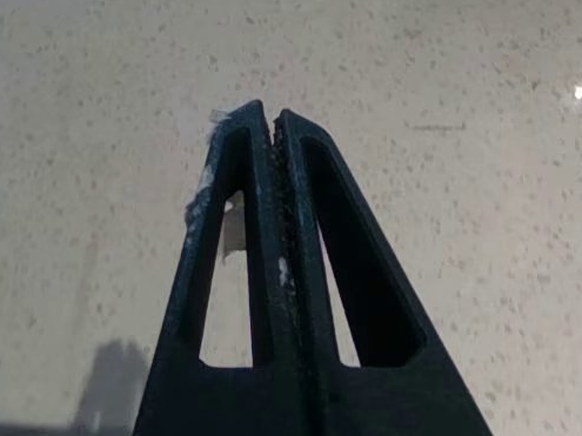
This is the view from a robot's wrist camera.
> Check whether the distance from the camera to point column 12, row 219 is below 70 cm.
Yes
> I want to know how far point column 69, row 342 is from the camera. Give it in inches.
It's 12.0 in away.
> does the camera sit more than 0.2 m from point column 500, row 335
Yes
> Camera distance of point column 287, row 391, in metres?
Roughly 0.086 m from the viewpoint.
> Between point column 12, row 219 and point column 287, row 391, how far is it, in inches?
approx 10.7 in
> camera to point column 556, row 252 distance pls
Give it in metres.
About 0.342 m.
